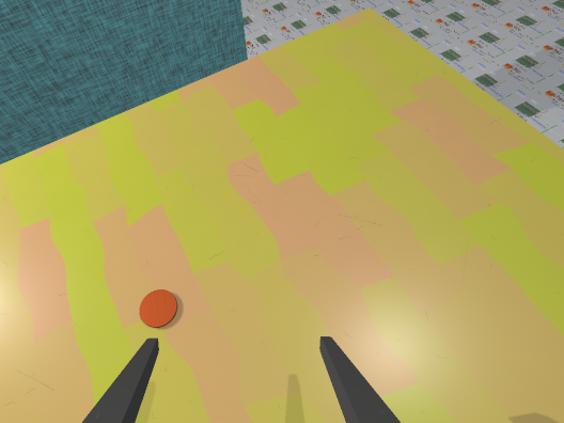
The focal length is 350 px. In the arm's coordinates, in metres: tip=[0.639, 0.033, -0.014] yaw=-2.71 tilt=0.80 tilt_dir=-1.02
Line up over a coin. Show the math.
Coin: pixel (158, 308)
Where the gripper would land if lowered vertically: (250, 362)
Offset right in the picture ≈ -0.051 m
Offset up in the picture ≈ 0.031 m
Picture right, in the arm's axes = (cos(yaw), sin(yaw)) = (cos(-2.71), sin(-2.71)) = (-0.908, -0.418)
Picture up, in the arm's axes = (-sin(yaw), cos(yaw)) = (0.418, -0.908)
Move = offset right · picture right + offset up · picture up = -0.051 · (-0.908, -0.418) + 0.031 · (0.418, -0.908) = (0.059, -0.007) m
New position = tip + move = (0.639, 0.033) + (0.059, -0.007) = (0.698, 0.026) m
Length of the move = √(0.059² + (-0.007)²) = 0.059 m
Lined up already (within 0.02 m)? 0.059 ≥ 0.02, so no
